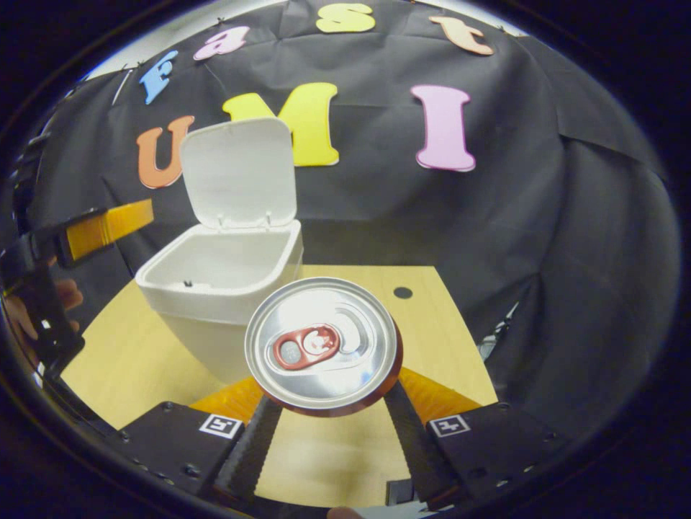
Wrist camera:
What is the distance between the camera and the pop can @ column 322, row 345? The pop can @ column 322, row 345 sits about 9.3 centimeters away.
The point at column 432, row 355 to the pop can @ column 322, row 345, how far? Around 43.0 centimeters.
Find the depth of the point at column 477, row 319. Looks like 77.3 centimeters.
